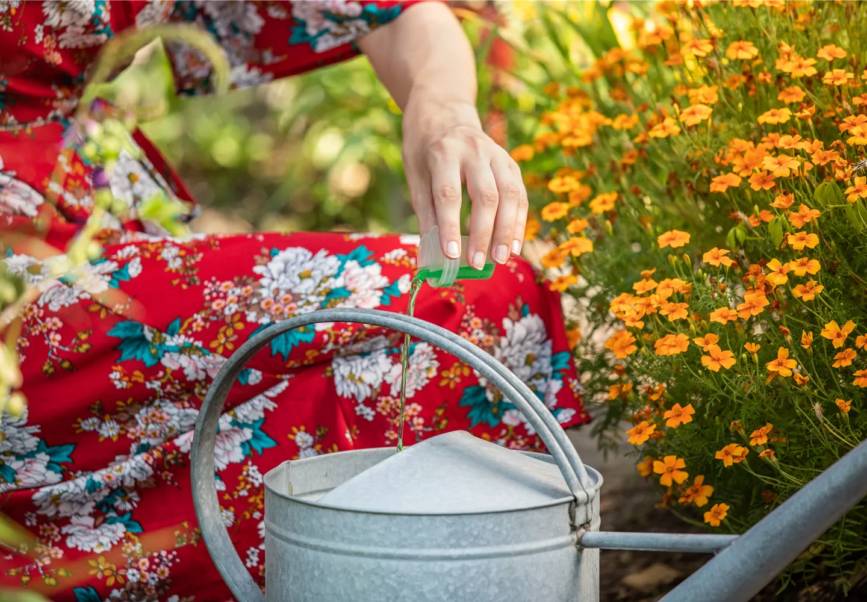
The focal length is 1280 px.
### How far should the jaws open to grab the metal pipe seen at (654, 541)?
Approximately 1.2 centimetres.

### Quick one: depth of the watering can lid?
92.0 centimetres, roughly.

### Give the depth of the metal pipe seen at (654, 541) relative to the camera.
85.9 centimetres.

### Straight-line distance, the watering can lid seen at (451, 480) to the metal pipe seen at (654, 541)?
~15.2 centimetres

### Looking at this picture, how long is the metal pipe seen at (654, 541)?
Best guess, 10.6 centimetres.

